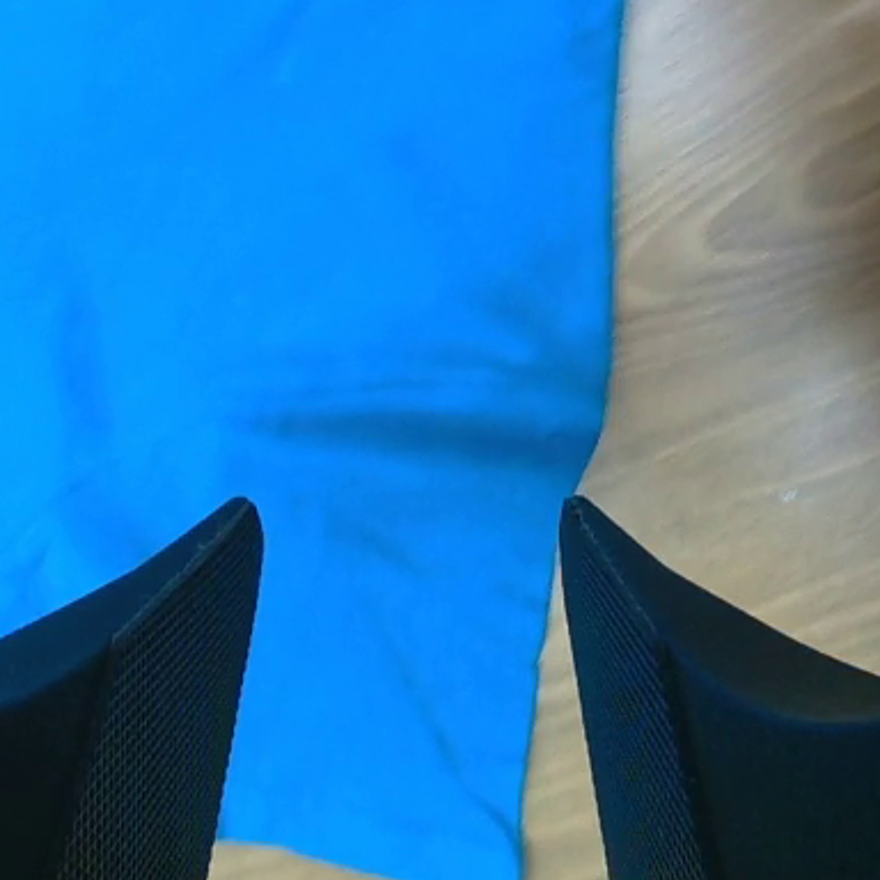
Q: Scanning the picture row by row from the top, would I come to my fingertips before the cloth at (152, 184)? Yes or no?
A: No.
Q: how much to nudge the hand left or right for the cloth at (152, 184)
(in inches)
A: 2.7 in to the left, more or less.
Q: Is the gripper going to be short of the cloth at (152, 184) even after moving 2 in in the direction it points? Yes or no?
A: yes
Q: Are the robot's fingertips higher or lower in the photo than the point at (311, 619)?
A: In the photo, the robot's fingertips appear higher than the point at (311, 619).
